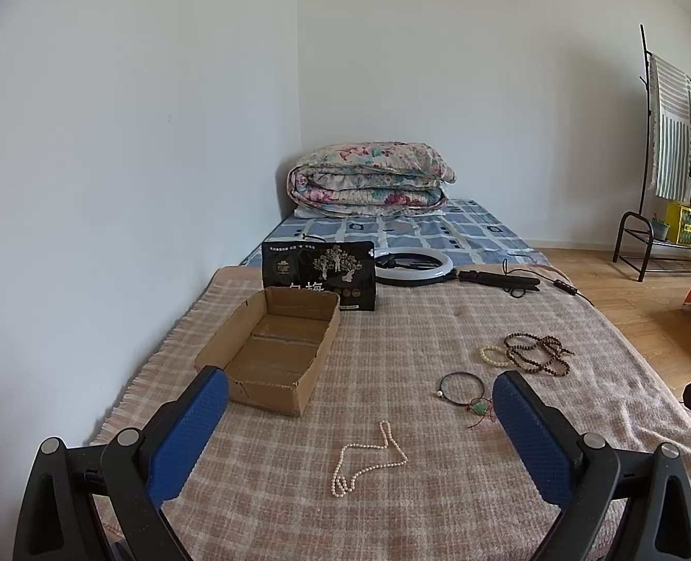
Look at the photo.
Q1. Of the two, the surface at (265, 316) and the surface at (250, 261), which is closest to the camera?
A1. The surface at (265, 316)

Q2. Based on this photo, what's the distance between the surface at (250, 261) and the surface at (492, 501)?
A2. Approx. 946 mm

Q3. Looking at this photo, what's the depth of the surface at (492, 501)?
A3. Approx. 271 mm

